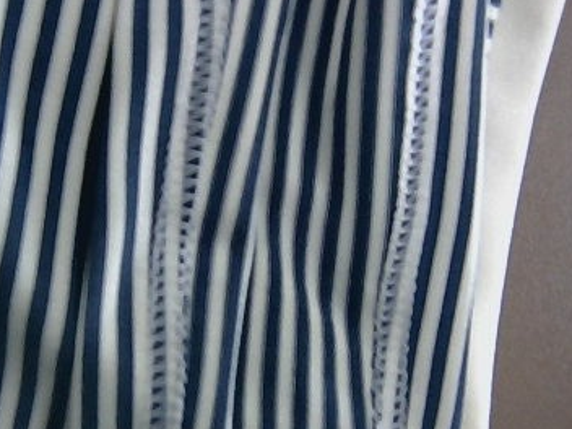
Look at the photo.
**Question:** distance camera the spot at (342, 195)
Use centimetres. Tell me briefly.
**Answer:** Depth: 14.8 centimetres.

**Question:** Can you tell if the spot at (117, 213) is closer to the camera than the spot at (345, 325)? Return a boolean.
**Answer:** True

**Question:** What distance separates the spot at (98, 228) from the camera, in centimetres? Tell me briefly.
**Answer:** It's roughly 12.8 centimetres from the lens.

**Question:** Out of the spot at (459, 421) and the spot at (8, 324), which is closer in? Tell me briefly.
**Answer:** That's the spot at (8, 324).

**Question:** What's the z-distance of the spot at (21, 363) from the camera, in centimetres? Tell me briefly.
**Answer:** It's about 12.7 centimetres away.

